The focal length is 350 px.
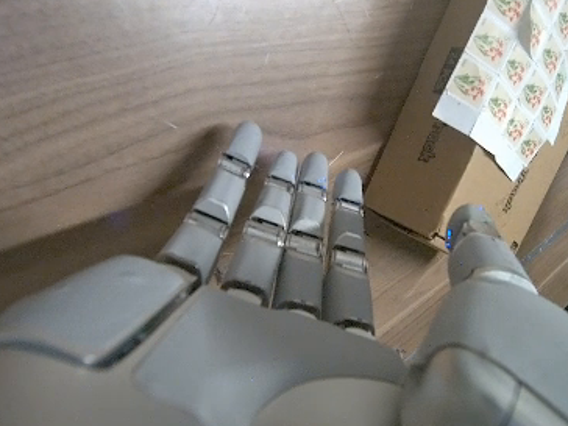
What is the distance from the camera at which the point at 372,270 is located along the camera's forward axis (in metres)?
0.294

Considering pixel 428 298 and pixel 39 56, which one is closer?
pixel 39 56

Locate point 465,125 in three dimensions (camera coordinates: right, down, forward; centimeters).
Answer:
(10.8, -4.8, 19.4)

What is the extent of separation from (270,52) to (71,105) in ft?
0.310

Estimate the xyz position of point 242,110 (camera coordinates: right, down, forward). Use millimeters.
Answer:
(-20, -50, 194)

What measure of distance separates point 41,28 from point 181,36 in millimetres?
50

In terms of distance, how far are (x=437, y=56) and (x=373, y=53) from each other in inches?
1.95

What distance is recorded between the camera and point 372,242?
11.11 inches

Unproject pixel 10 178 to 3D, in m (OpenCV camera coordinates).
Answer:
(-0.106, -0.012, 0.156)

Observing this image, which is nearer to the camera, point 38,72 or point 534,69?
point 38,72

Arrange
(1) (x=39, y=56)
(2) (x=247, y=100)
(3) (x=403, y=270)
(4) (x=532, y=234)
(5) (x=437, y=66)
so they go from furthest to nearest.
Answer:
(4) (x=532, y=234)
(3) (x=403, y=270)
(5) (x=437, y=66)
(2) (x=247, y=100)
(1) (x=39, y=56)

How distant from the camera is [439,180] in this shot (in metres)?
0.212

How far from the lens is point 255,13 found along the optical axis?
0.595ft

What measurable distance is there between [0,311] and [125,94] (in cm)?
10.2

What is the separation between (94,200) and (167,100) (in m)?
0.054

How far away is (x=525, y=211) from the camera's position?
0.860ft

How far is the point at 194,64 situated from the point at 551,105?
0.757 feet

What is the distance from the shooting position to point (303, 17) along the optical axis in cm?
19.4

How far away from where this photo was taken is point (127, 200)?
18.0cm

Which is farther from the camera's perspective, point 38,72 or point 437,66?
point 437,66

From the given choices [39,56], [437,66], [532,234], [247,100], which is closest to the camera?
[39,56]

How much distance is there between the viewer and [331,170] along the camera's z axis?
23.7 centimetres

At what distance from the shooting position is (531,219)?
27.5 centimetres
